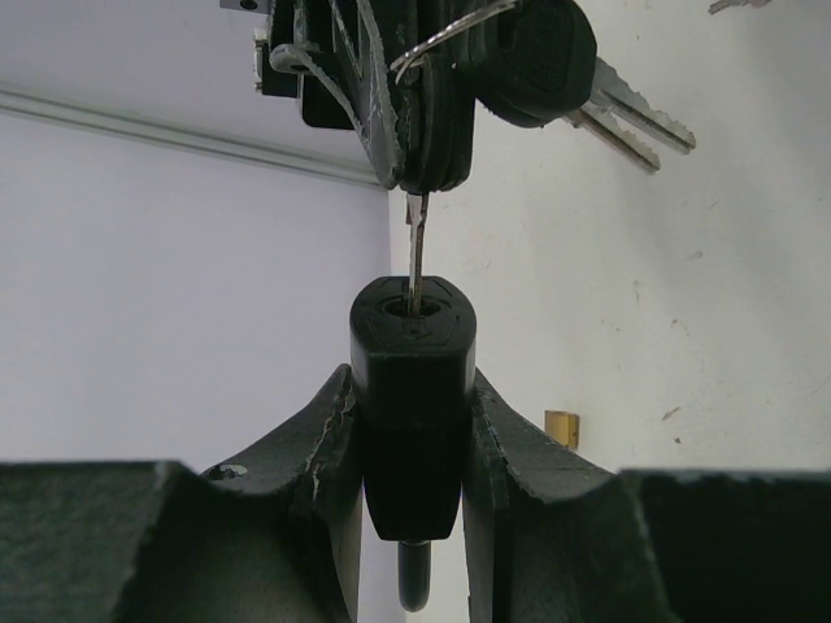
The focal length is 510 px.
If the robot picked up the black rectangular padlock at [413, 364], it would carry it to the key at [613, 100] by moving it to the right in the frame.
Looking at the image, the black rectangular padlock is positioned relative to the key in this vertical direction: down.
